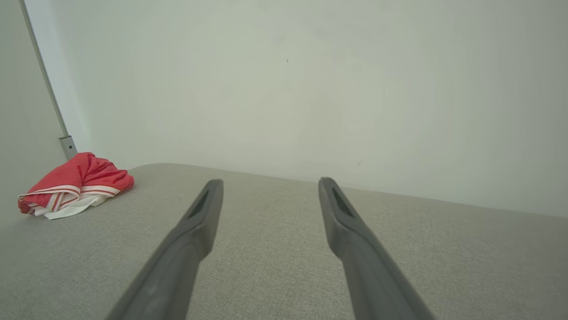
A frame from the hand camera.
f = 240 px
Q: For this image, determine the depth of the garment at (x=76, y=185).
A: 42.5 cm
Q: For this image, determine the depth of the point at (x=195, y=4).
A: 65.7 cm
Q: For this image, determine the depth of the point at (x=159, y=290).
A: 5.9 cm
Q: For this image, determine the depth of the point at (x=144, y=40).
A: 76.3 cm
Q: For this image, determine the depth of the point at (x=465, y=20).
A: 44.6 cm
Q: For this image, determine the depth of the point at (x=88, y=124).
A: 102.6 cm
